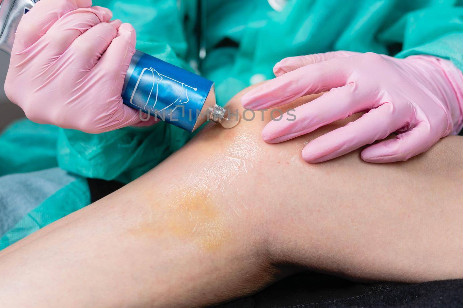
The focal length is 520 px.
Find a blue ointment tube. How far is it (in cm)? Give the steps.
Location: (141, 74)
Endpoints: (1, 4), (226, 120)
Size in the image = sqrt((226 - 1)^2 + (120 - 4)^2) = 253 px
True size: about 16.9 cm
Depth = focal length * true size / size in the image = 520 * 16.9 / 253 = 34.7 cm
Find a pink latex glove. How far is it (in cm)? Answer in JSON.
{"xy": [365, 88], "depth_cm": 35.9}
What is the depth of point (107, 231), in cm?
33.6
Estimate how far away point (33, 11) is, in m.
0.348
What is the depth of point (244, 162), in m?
0.352
